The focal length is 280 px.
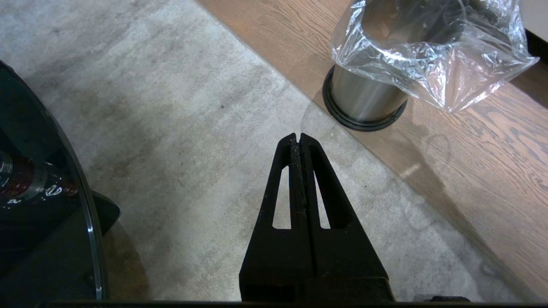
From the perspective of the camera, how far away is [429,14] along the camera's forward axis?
0.560 m

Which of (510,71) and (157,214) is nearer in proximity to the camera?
(510,71)

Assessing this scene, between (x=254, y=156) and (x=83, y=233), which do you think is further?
(x=254, y=156)

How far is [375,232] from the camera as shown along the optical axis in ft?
2.277

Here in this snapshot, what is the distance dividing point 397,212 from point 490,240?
0.232m

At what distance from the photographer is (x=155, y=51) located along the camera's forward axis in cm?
86.3

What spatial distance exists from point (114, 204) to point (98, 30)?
23.06 inches

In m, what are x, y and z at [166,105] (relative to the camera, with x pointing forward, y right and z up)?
(0.815, -0.310, 0.164)

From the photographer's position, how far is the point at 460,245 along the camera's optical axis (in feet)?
2.238

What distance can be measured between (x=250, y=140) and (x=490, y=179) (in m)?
0.639

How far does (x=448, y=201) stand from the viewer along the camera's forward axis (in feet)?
2.335

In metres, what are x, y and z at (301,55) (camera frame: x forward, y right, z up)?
(0.843, 0.084, 0.320)

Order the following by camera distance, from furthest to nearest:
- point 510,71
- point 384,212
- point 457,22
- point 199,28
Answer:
point 199,28 → point 384,212 → point 457,22 → point 510,71

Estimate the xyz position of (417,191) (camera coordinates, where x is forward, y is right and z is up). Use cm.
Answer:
(72.0, 37.1, -7.9)

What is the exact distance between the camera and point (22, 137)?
0.330 m

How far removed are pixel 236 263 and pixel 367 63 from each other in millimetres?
529

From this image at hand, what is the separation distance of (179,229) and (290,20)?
2.320ft

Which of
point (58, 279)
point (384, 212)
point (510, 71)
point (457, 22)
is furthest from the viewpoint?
point (384, 212)

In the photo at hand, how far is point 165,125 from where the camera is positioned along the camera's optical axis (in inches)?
31.45

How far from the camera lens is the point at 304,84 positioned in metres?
0.815

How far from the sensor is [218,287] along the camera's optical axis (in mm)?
679

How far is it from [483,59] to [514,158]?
1.440 ft

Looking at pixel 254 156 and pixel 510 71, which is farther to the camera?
pixel 254 156
